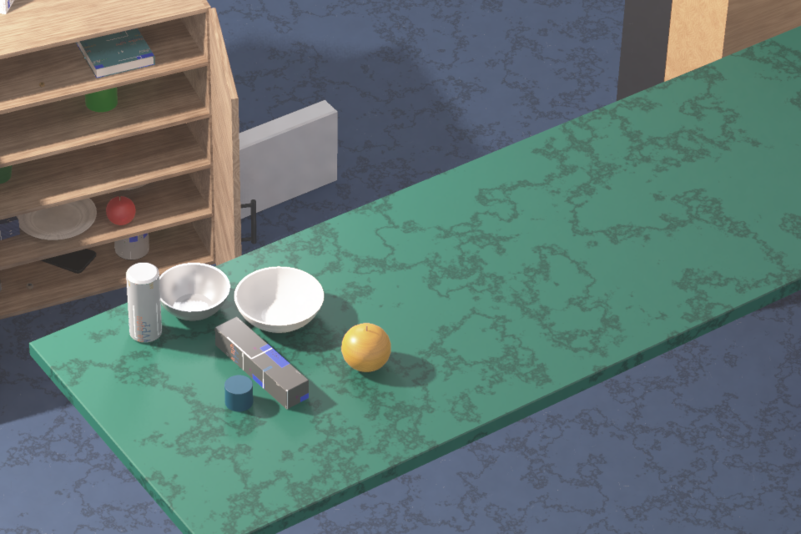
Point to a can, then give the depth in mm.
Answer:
(143, 302), 4585 mm

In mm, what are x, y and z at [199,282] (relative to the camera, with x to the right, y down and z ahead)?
(-335, 26, 4737)

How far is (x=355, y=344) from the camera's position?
455.9 centimetres

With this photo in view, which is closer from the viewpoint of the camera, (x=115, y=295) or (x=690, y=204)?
(x=690, y=204)

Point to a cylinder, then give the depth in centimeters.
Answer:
[239,393], 450.3 centimeters

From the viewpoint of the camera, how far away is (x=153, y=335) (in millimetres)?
4639

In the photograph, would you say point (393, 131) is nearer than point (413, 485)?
No

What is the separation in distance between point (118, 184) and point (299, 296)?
4.159ft

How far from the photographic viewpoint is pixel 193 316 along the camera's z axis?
4.650 meters

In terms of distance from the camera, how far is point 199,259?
6131 mm

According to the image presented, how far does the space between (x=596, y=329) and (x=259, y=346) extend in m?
0.565

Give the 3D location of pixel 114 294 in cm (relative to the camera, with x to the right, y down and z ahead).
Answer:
(-61.0, 6.0, 605.2)

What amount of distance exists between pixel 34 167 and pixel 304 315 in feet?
4.634

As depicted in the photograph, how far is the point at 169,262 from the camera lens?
612.3 centimetres

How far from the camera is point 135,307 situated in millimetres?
4596

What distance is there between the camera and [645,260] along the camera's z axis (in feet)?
15.856

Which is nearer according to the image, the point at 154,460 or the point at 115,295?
the point at 154,460

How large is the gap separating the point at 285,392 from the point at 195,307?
0.941 ft

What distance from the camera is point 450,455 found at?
5702 mm
